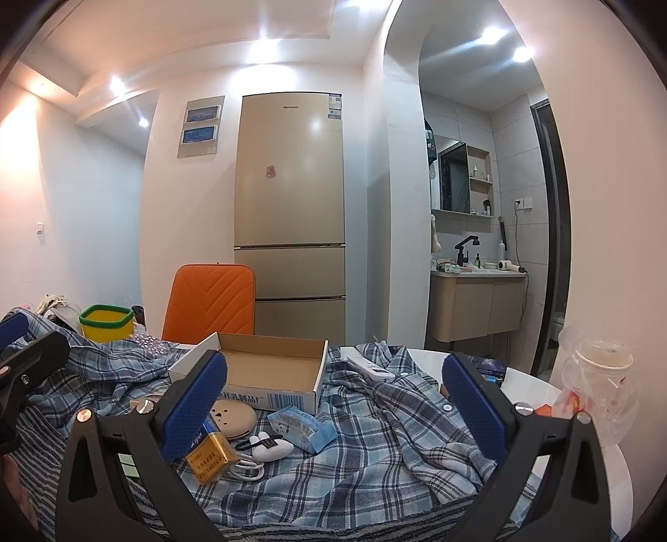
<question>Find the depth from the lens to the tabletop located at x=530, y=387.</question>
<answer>32.3cm</answer>
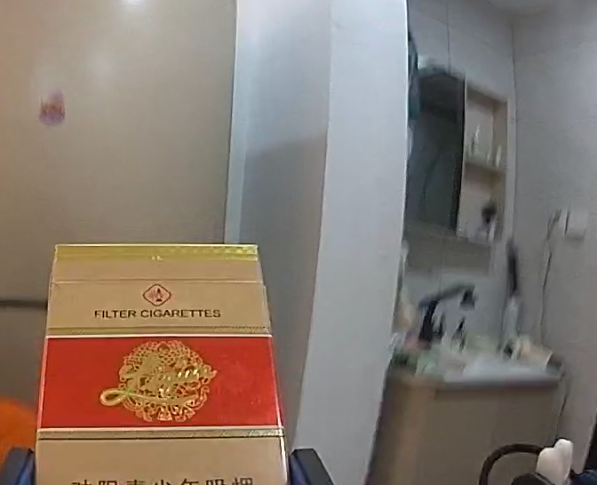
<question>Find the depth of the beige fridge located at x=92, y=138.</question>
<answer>92.0cm</answer>
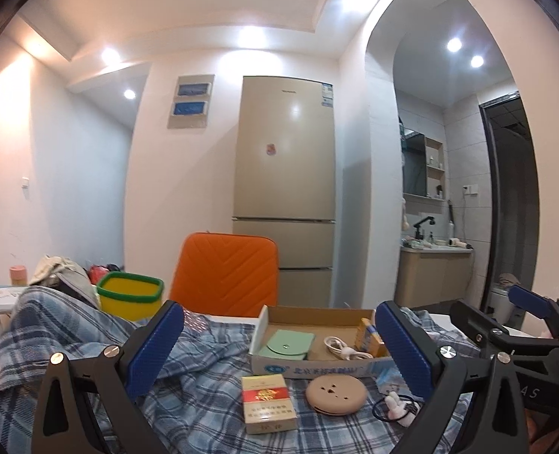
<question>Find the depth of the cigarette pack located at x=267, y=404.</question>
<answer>20.3cm</answer>
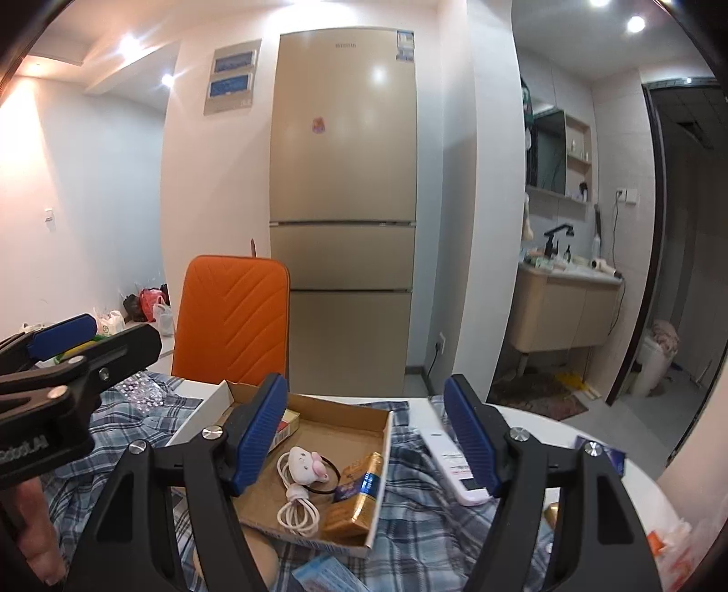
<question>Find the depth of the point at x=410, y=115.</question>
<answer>81.8cm</answer>
